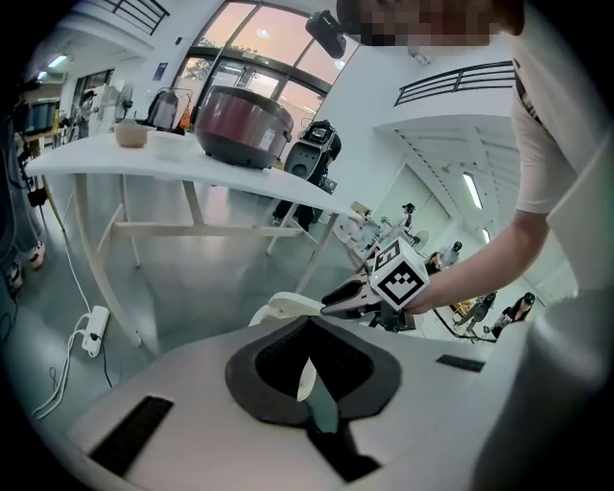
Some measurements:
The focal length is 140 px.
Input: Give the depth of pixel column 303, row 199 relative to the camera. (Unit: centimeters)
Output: Roughly 41.9 cm
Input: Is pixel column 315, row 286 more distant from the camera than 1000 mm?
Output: Yes
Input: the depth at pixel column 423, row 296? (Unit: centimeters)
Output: Roughly 19.7 cm
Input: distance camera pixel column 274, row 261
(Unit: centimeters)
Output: Roughly 128.2 cm
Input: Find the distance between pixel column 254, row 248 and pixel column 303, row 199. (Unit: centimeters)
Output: Roughly 99.7 cm
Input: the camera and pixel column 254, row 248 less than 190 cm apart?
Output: Yes
